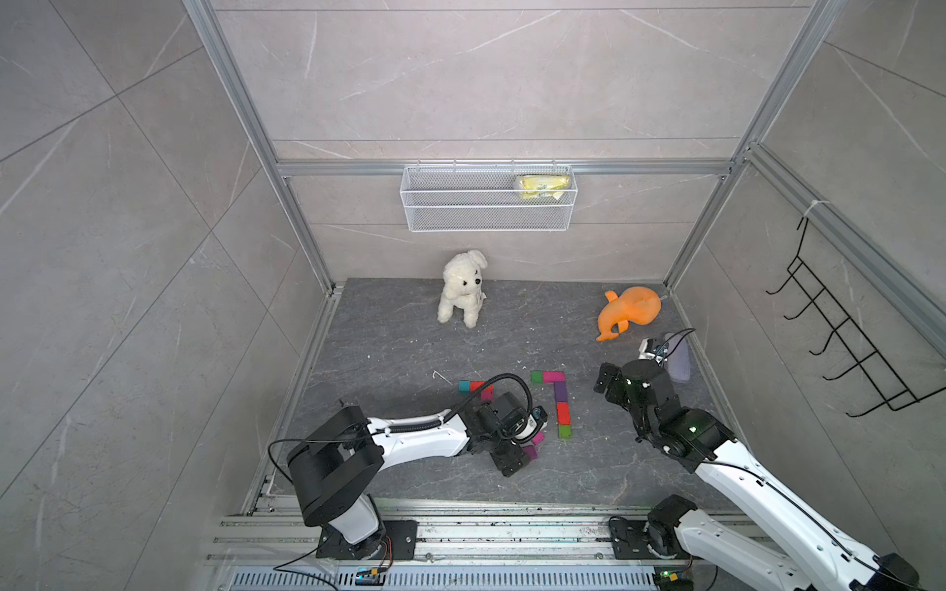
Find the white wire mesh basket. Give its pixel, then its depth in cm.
(434, 190), 93.8 cm
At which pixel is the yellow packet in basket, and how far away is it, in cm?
(534, 186), 86.8 cm
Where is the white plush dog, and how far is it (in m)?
(462, 281), 0.987 m
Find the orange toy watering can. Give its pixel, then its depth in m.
(638, 305), 1.082 m
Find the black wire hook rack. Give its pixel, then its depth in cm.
(894, 392), 60.1 cm
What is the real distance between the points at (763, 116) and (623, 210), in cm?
36.1
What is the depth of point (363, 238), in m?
1.130
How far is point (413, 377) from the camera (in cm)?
100.8
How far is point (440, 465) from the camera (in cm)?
85.2
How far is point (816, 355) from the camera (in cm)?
72.5
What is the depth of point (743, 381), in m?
0.951
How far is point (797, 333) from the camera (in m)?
0.795
